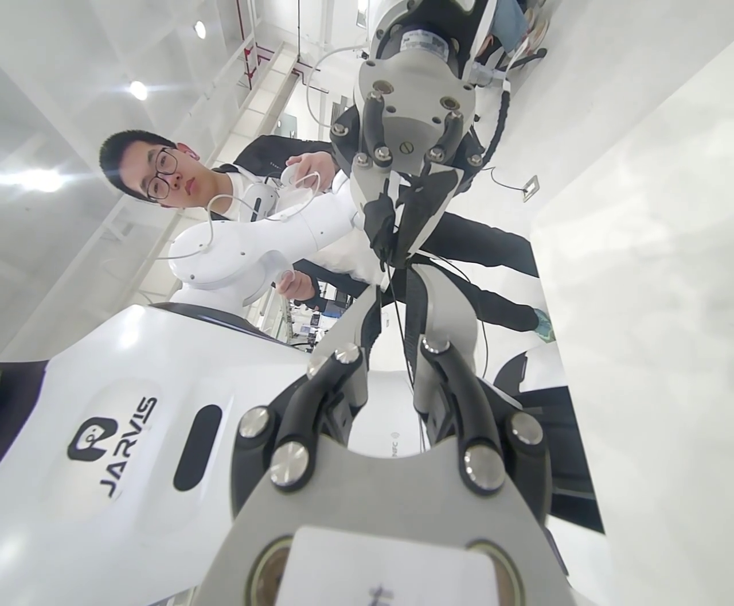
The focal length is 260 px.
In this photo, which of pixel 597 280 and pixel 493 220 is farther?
pixel 493 220

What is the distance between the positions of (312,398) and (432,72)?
18.3 centimetres

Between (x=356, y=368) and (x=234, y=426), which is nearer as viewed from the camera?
(x=356, y=368)

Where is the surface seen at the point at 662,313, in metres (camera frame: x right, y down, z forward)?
(0.327, 0.036, 0.307)

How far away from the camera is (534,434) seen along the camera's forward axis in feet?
0.21

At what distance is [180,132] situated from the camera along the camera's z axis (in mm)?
4130

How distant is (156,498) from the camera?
0.22 metres

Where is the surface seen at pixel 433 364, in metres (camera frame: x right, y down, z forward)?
(0.014, 0.025, 0.079)

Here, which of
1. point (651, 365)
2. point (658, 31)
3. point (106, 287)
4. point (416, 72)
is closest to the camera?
point (416, 72)

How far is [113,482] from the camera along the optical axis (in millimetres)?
207

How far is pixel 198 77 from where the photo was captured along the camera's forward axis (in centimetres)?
427.5

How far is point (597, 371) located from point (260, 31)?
7642 mm

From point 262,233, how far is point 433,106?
36.0cm

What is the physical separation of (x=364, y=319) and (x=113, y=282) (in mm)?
5318

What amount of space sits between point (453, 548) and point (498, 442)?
2.3 centimetres

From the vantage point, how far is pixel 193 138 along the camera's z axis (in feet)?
14.31

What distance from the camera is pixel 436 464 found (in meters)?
0.06

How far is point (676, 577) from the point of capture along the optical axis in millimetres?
245

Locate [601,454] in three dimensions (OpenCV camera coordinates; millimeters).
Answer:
(277, 223, 334)

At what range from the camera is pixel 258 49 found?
5.25 meters

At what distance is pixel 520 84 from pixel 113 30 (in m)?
4.65

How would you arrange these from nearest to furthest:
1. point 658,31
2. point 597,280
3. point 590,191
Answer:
1. point 597,280
2. point 590,191
3. point 658,31

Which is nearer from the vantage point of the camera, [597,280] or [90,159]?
[597,280]
